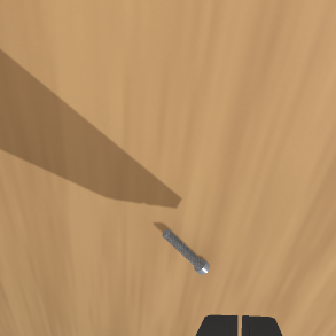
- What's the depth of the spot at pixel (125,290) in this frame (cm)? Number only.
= 18.8
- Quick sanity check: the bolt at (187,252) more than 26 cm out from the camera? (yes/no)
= No.
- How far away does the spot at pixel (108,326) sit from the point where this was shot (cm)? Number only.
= 21.5
